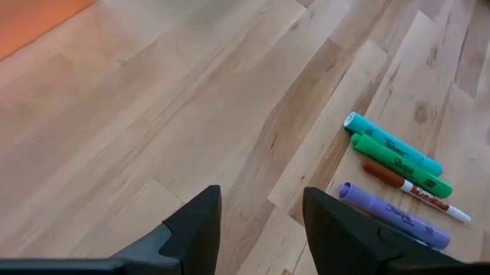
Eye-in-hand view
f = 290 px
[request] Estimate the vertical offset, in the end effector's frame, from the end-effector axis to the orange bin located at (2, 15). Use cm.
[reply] Up by 7.6 cm.
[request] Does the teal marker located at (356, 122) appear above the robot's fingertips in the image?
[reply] Yes.
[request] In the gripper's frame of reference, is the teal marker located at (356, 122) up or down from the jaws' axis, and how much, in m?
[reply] Down by 0.022 m.
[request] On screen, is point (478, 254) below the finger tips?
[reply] Yes.
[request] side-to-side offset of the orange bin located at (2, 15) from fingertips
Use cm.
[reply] Left by 18.4 cm.
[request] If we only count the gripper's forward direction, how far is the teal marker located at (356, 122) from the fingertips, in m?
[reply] 0.208 m.
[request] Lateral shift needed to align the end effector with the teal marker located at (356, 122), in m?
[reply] Right by 0.113 m.
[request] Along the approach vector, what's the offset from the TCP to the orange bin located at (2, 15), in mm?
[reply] 135 mm.
